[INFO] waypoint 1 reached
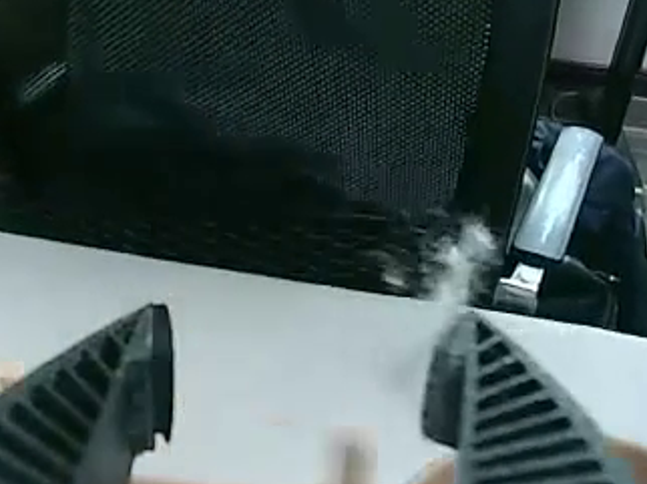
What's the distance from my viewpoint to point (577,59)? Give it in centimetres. 208.6 cm.
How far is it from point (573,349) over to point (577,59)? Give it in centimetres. 174.4 cm.
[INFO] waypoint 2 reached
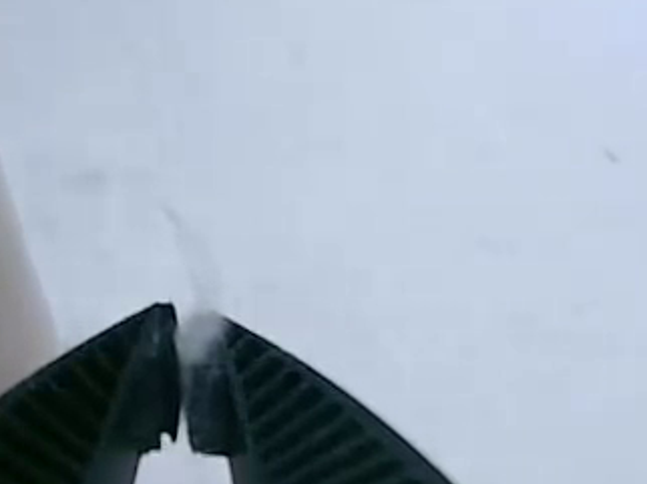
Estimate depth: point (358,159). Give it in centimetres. 30.7 cm.
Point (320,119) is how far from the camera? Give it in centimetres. 31.6 cm.
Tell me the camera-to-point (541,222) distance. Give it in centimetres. 29.5 cm.
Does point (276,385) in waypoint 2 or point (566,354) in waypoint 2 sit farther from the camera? Point (566,354) in waypoint 2.
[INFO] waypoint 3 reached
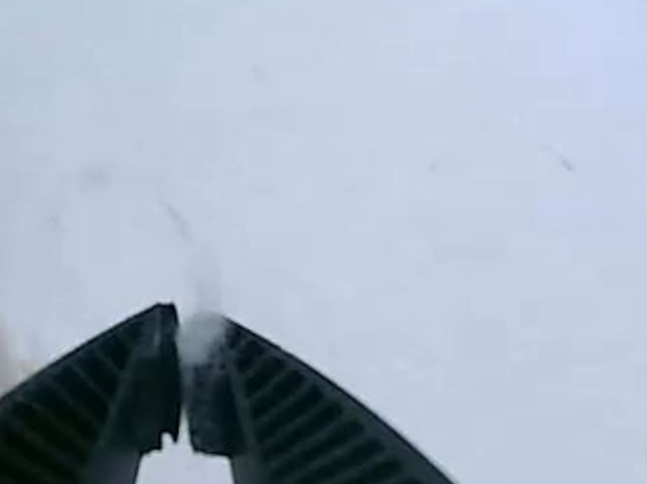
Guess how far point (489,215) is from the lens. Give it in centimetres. 30.1 cm.
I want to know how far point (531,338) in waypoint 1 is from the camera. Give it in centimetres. 46.6 cm.
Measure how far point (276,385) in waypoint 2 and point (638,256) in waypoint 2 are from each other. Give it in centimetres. 19.8 cm.
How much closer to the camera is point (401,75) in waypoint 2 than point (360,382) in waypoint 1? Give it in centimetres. 10.5 cm.
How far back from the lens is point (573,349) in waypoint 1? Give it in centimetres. 46.1 cm.
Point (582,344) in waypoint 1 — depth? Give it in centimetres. 46.5 cm.
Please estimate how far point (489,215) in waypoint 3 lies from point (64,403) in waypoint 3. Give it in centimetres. 21.1 cm.
